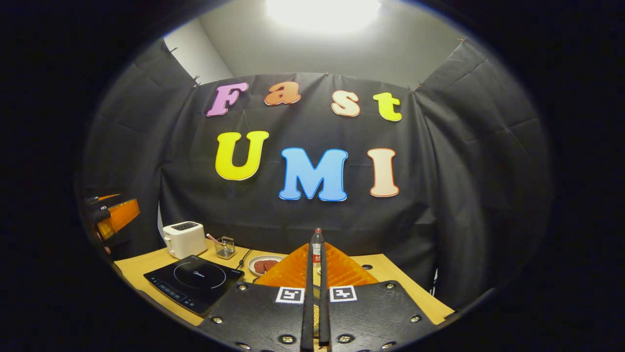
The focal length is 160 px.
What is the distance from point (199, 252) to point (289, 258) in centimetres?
76.6

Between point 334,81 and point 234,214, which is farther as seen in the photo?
point 334,81

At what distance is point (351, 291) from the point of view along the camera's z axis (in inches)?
2.41

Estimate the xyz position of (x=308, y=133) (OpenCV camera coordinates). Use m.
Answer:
(-0.030, -0.289, 0.825)

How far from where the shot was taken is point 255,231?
0.765 m

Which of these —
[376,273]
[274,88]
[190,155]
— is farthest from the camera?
[274,88]

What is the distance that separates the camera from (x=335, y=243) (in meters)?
0.759

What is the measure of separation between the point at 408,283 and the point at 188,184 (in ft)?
4.189

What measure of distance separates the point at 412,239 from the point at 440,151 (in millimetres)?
594

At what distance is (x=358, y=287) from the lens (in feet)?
0.210

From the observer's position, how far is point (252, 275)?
0.493 metres

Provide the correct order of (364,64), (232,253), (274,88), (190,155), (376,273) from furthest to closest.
(364,64) → (274,88) → (190,155) → (232,253) → (376,273)

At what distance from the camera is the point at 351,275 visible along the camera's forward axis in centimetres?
8.4

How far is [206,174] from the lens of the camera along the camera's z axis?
0.774 m

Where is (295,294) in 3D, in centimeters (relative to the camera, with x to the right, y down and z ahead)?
(-1.0, 6.8, 6.0)

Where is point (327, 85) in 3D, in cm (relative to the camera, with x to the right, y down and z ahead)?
(9.2, -71.6, 87.5)

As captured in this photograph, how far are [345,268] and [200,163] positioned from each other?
1.002m

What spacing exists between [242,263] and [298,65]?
262.5 cm

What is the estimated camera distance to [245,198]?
0.783 m

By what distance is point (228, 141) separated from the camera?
31.69 inches

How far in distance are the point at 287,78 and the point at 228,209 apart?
1.053 meters

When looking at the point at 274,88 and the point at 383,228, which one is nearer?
the point at 383,228

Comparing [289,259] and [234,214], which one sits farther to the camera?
[234,214]
